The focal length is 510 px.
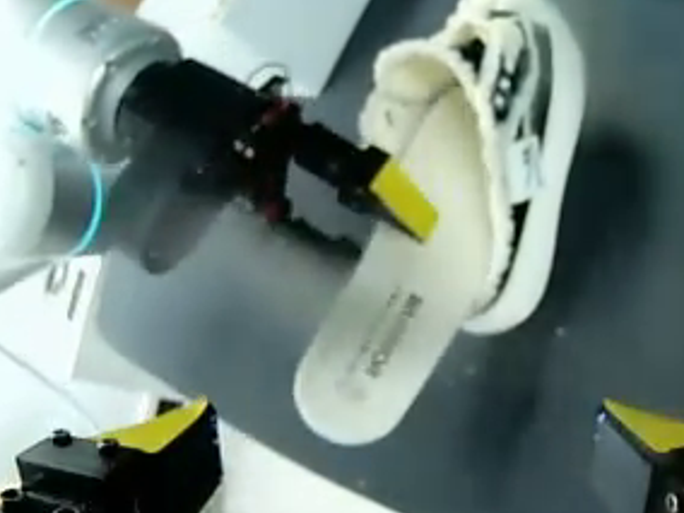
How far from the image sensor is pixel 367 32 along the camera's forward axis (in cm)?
50.6

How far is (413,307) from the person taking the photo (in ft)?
0.866

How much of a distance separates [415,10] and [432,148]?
256 millimetres

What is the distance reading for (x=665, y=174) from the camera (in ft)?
0.861

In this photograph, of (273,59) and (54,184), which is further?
(273,59)

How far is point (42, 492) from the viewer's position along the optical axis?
0.070m

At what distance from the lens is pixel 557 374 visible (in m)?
0.276

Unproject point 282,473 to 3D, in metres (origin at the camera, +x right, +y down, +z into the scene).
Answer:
(-0.186, 0.629, 1.392)

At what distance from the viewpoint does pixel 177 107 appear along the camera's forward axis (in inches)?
10.10

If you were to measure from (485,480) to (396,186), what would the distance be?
18.9cm

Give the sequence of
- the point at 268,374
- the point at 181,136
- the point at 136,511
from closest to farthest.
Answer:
1. the point at 136,511
2. the point at 181,136
3. the point at 268,374

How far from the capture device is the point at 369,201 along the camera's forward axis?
240 mm

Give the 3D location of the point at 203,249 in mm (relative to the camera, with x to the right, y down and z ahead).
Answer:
(-161, -8, 577)

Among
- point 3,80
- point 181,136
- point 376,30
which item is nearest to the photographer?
point 181,136

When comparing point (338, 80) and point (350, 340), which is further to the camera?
point (338, 80)

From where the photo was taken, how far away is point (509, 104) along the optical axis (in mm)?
267

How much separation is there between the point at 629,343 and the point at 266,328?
31.2 cm

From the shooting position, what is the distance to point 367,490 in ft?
1.114

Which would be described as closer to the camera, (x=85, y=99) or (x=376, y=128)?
(x=85, y=99)

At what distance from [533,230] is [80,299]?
1.226 m

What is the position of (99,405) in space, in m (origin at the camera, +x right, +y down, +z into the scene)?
(-0.888, 0.538, 1.650)

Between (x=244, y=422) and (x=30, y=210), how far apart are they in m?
0.262

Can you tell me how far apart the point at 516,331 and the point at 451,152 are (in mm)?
118
